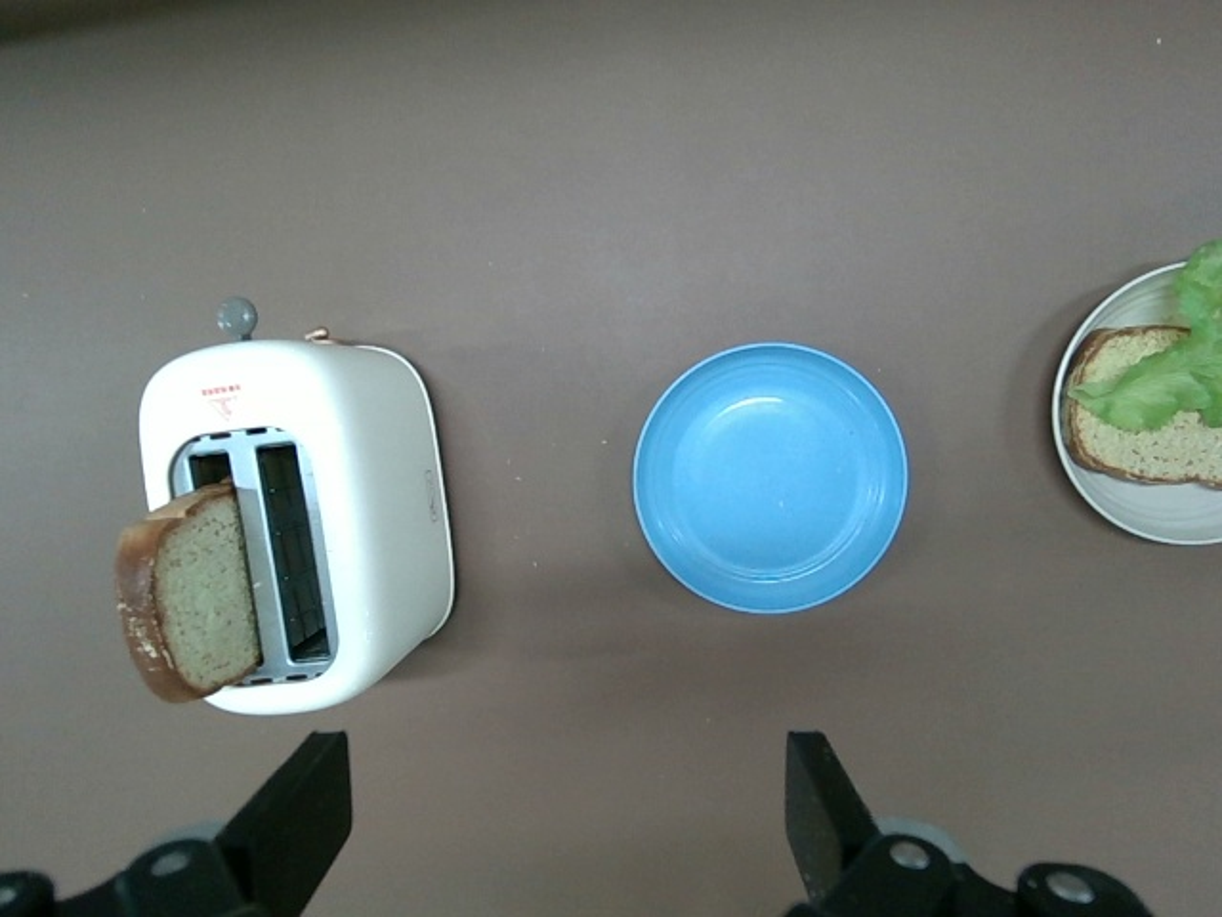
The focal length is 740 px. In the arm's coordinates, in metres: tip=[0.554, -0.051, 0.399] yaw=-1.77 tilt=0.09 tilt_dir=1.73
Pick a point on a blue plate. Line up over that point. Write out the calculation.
Blue plate: at (770, 472)
Spot straight below the gripper: (649, 486)
Gap right in the image ≈ 0.090 m
Gap up in the image ≈ 0.007 m
Image right, in the arm's axes = (cos(yaw), sin(yaw)) = (cos(-1.77), sin(-1.77)) = (-0.198, -0.980)
Image up, in the arm's axes = (-sin(yaw), cos(yaw)) = (0.980, -0.198)
Move = gap right × image right + gap up × image up = 0.090 × (-0.198, -0.980) + 0.007 × (0.980, -0.198) = (-0.011, -0.090) m
New position = tip + move = (0.554, -0.051) + (-0.011, -0.090) = (0.543, -0.141) m
Length of the move = √((-0.011)² + (-0.090)²) = 0.091 m
Already lined up (within 0.02 m)? 0.091 ≥ 0.02, so no
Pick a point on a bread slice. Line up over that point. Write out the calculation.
Bread slice: at (180, 564)
Spot straight below the gripper: (649, 486)
Gap right in the image ≈ -0.230 m
Gap up in the image ≈ -0.009 m
Image right, in the arm's axes = (cos(yaw), sin(yaw)) = (cos(-1.77), sin(-1.77)) = (-0.198, -0.980)
Image up, in the arm's axes = (-sin(yaw), cos(yaw)) = (0.980, -0.198)
Move = gap right × image right + gap up × image up = -0.230 × (-0.198, -0.980) + (-0.009) × (0.980, -0.198) = (0.037, 0.227) m
New position = tip + move = (0.554, -0.051) + (0.037, 0.227) = (0.591, 0.176) m
Length of the move = √(0.037² + 0.227²) = 0.230 m
Already lined up (within 0.02 m)? 0.230 ≥ 0.02, so no
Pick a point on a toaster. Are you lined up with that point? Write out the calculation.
Toaster: at (319, 430)
Spot straight below the gripper: (649, 486)
Gap right in the image ≈ -0.178 m
Gap up in the image ≈ 0.055 m
Image right, in the arm's axes = (cos(yaw), sin(yaw)) = (cos(-1.77), sin(-1.77)) = (-0.198, -0.980)
Image up, in the arm's axes = (-sin(yaw), cos(yaw)) = (0.980, -0.198)
Move = gap right × image right + gap up × image up = -0.178 × (-0.198, -0.980) + 0.055 × (0.980, -0.198) = (0.089, 0.164) m
New position = tip + move = (0.554, -0.051) + (0.089, 0.164) = (0.643, 0.113) m
Length of the move = √(0.089² + 0.164²) = 0.187 m
Lined up (within 0.02 m)? 0.187 ≥ 0.02, so no
